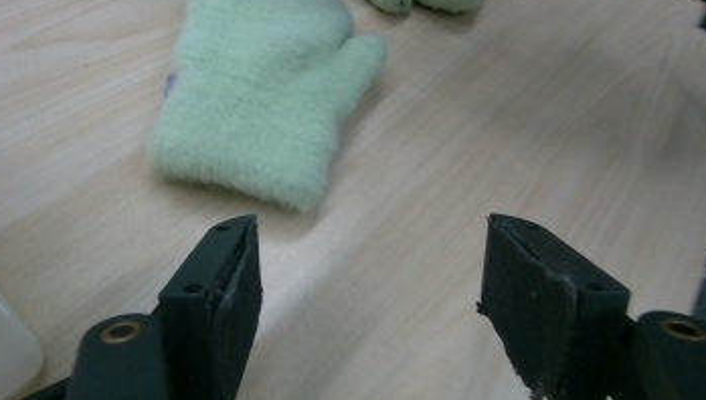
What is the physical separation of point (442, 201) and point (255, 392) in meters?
0.096

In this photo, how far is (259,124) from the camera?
15.2 cm

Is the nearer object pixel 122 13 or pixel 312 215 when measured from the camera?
pixel 312 215

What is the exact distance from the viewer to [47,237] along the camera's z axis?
13.0 centimetres

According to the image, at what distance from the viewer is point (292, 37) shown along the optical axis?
0.169m

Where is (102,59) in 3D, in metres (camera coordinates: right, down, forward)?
(-0.100, -0.056, 0.173)

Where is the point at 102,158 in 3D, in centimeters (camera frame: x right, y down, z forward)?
(-8.7, -1.4, 14.9)

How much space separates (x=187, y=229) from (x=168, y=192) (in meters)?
0.016

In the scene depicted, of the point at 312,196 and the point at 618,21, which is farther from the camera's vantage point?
the point at 618,21

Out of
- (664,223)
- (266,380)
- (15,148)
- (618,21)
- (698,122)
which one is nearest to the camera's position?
(266,380)

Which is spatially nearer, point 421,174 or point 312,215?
point 312,215

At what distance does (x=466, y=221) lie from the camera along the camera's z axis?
0.168 metres

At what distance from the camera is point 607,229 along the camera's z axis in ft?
0.592

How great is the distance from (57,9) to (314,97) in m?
0.119

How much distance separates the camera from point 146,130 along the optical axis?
0.159 metres

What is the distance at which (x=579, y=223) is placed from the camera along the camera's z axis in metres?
0.179

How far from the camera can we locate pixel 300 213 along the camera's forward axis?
6.08 inches

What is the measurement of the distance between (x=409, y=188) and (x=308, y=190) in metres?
0.042

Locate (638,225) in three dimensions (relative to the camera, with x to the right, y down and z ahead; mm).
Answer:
(118, 11, 185)

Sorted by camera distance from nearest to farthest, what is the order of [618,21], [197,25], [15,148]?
[15,148]
[197,25]
[618,21]

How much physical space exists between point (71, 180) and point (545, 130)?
19.3 centimetres

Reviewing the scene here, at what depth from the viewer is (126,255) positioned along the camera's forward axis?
0.436 feet

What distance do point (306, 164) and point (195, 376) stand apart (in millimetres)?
94
